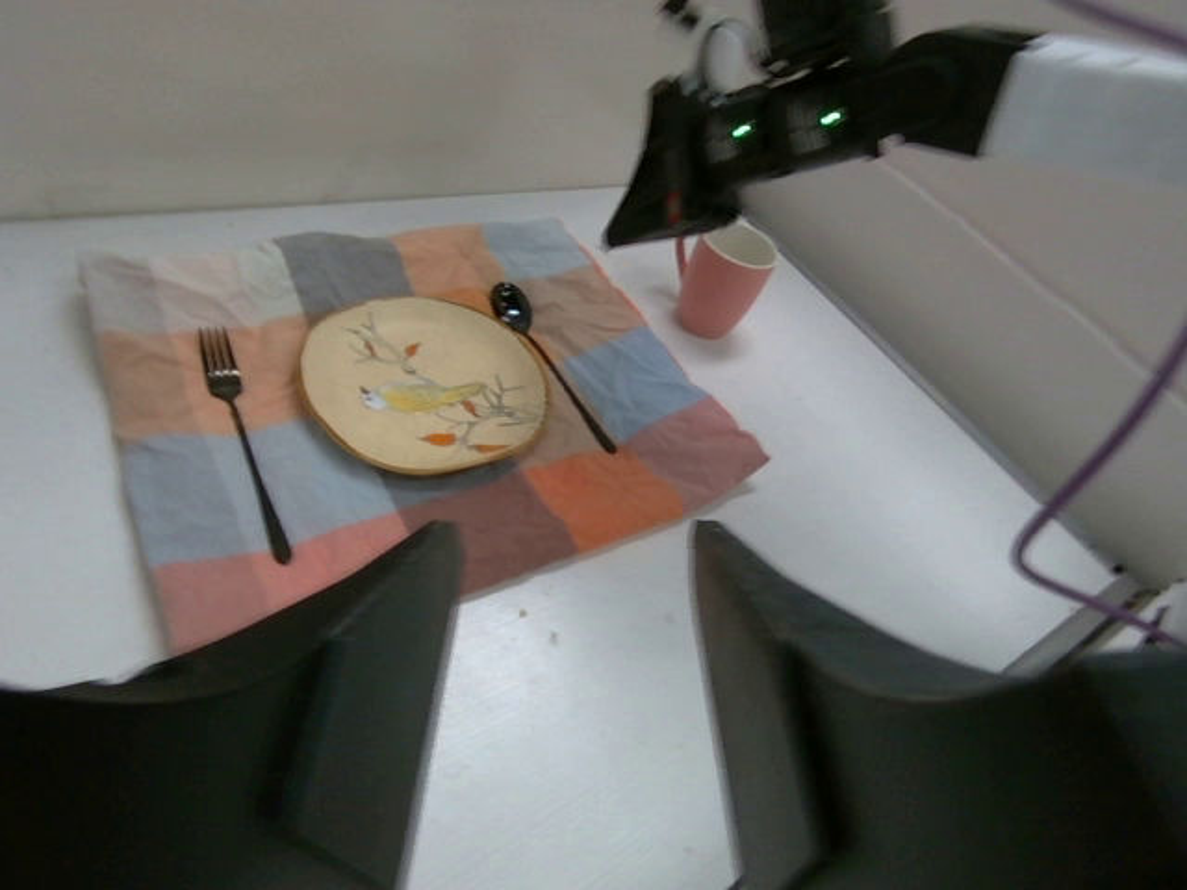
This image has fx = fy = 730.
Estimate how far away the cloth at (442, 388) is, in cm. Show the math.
Real size ≈ 44.6 cm
Edges: (121, 455), (659, 344)
Apparent size = √((659 − 121)² + (455 − 344)²) = 549 px
Distance from the camera = focal length × real size ÷ apparent size = 730 × 44.6 ÷ 549 = 59.3 cm
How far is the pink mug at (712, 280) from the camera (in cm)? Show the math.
Real size ≈ 11.7 cm
Edges: (684, 325), (746, 227)
Apparent size = √((746 − 684)² + (325 − 227)²) = 116 px
Distance from the camera = focal length × real size ÷ apparent size = 730 × 11.7 ÷ 116 = 73.6 cm
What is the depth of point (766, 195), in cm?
101.6
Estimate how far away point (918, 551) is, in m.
0.651
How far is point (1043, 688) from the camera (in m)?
0.039
